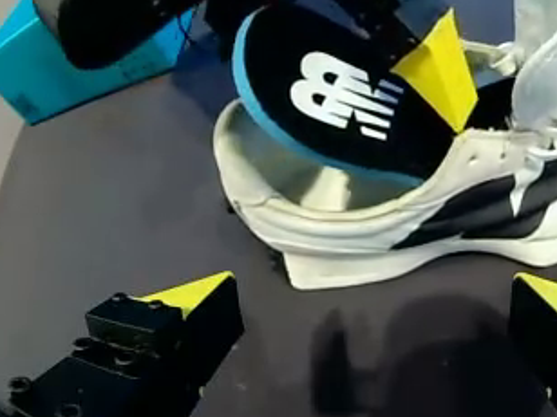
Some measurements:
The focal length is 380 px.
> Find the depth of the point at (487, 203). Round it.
0.16 m
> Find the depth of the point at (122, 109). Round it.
0.42 m
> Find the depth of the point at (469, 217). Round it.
0.16 m
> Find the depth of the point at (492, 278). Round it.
0.20 m
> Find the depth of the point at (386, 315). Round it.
0.22 m
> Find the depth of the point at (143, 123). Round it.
0.39 m
